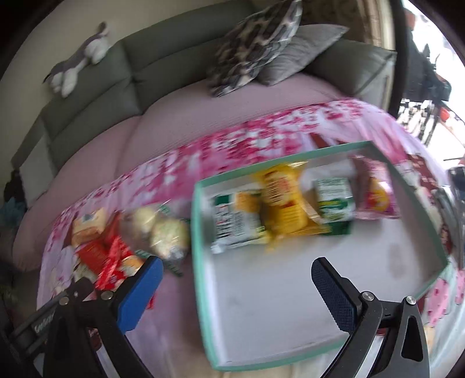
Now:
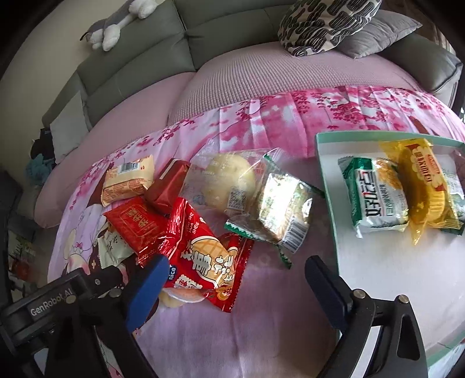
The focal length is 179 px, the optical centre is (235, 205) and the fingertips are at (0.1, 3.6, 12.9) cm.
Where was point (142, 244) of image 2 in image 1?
[101, 269]
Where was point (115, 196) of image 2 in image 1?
[82, 240]
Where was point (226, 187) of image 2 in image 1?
[138, 230]
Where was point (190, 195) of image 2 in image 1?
[123, 236]
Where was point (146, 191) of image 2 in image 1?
[100, 235]
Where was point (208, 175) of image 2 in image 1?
[129, 223]
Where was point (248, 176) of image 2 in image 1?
[150, 222]
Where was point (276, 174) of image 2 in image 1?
[163, 219]
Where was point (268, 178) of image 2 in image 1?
[157, 223]
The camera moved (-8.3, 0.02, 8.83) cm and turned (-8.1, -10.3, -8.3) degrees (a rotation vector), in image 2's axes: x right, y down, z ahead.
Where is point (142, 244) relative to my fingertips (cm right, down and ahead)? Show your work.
Match in image 1: (101, 269)
Lens distortion: too large to triangulate
Depth ≈ 15.7 cm
Right of the camera ≈ -9.2 cm
Down from the camera ≈ 3.8 cm
From the fingertips = (right, down, depth) - fingertips = (-9.2, 3.8, 15.7) - (0.1, 3.6, 12.9) = (-9.3, 0.2, 2.8) cm
If I closed now, would that point be between the fingertips? no
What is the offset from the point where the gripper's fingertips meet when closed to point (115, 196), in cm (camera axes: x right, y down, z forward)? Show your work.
Match in image 1: (82, 240)
Lens distortion: too large to triangulate
Depth ≈ 22.7 cm
Right of the camera ≈ -18.2 cm
Down from the camera ≈ -1.2 cm
From the fingertips = (right, down, depth) - fingertips = (-18.2, -1.2, 22.7) - (0.1, 3.6, 12.9) = (-18.3, -4.8, 9.8) cm
If I closed now, would that point be between the fingertips? no
